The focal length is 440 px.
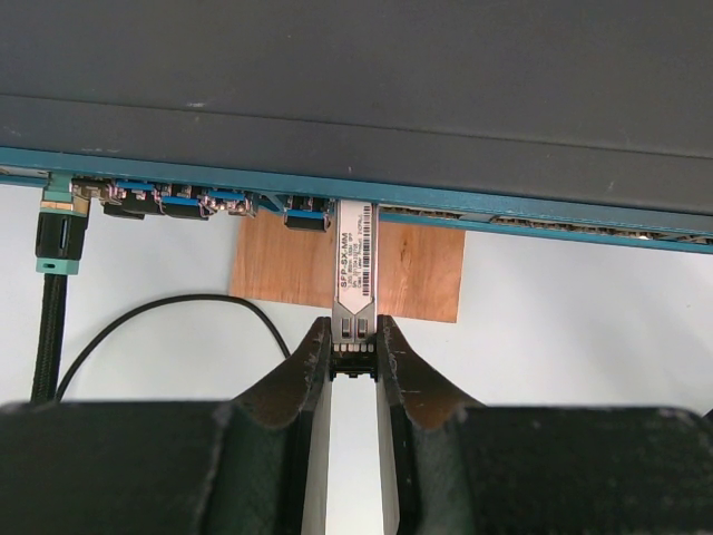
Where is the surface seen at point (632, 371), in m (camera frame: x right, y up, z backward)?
(0.272, -0.101, -0.431)

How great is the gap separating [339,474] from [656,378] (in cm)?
33.0

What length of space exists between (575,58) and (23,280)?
497 mm

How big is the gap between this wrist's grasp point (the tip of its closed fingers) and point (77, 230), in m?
0.105

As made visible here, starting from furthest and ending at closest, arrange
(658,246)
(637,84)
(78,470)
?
(658,246) > (637,84) > (78,470)

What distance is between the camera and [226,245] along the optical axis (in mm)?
429

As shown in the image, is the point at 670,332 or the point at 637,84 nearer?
the point at 637,84

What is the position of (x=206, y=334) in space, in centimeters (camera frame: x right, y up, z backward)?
(-15.0, -6.2, -42.4)

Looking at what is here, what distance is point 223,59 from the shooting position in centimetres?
12.7

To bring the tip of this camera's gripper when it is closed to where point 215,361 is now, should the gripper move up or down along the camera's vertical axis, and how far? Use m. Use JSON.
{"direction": "down", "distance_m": 0.071}

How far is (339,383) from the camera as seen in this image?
0.427 metres

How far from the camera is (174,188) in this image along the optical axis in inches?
5.33

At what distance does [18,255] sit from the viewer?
16.65 inches

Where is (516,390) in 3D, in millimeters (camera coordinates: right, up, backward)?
(154, -118, -428)

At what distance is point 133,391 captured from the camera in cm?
41.9

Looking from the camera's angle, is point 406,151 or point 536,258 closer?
point 406,151

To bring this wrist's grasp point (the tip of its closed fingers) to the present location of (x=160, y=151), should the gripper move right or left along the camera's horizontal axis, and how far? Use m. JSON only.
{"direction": "left", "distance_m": 0.057}

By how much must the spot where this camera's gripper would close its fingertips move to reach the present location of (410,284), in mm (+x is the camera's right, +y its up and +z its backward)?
(50, 4, -272)

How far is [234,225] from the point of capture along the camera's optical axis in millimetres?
430

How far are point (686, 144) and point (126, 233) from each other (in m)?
0.445

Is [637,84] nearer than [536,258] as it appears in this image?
Yes

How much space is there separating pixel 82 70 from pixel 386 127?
0.092 meters

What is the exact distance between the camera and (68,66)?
0.128m

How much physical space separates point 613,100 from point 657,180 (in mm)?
26

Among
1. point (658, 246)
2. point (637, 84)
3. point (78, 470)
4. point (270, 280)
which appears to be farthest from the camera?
point (270, 280)

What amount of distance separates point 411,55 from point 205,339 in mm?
365

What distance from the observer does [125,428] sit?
3.3cm
